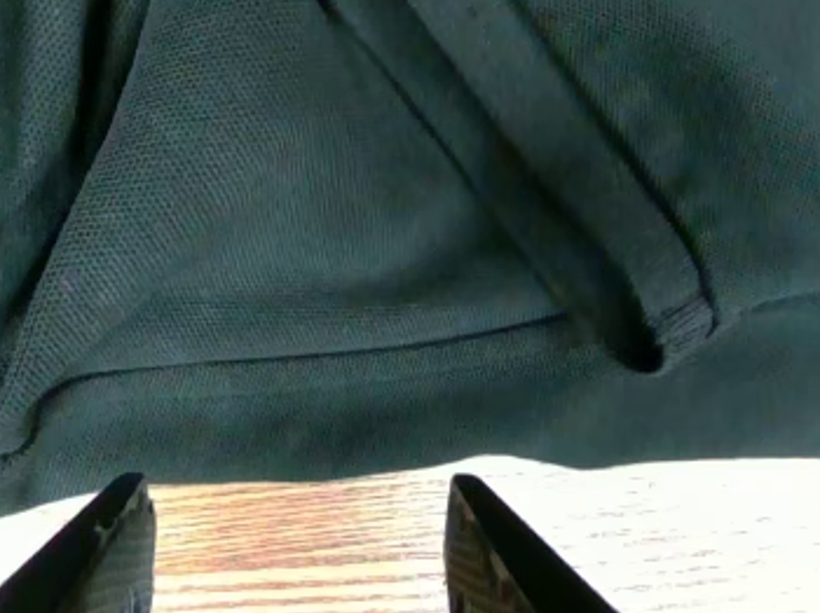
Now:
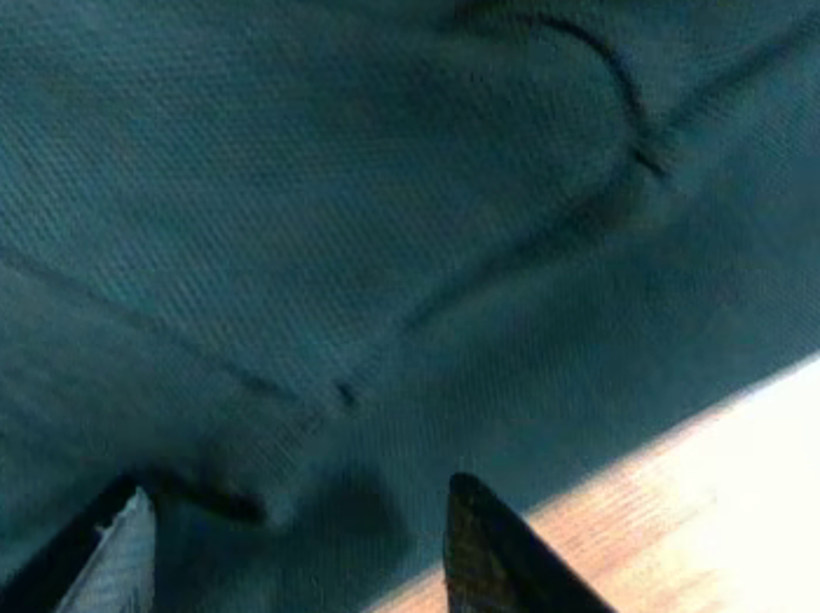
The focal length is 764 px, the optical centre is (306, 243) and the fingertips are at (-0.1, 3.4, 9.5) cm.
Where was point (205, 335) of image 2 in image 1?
[691, 231]
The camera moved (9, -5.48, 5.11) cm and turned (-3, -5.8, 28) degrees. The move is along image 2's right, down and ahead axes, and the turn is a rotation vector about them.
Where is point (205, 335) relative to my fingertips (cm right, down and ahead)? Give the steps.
Match in image 1: (691, 231)
Lens distortion: small
Corrected for the turn = (691, 231) rotated by (3, 5.8, -28) degrees = (729, -20)
Disparity in x = 729 - 205 = 524 px
Pixels from centre = 729 - 306 = 423 px
Depth = (focal length * move right - pixels from centre * move ahead) / disparity = (764 * 9 - 423 * 5.11) / 524 = (6876 - 2161.53) / 524 = 4714.47 / 524 = 9.0 cm
Right of the camera = (x - centre x) * depth / focal length = (205 - 306) * 9.0 / 764 = -1.2 cm
Down from the camera = (y - centre y) * depth / focal length = (335 - 243) * 9.0 / 764 = 1.1 cm
Offset = (right, down, depth) - fingertips = (-1.2, 1.1, 9.0) - (-0.1, 3.4, 9.5) = (-1.1, -2.3, -0.5) cm
Between the fingers? no
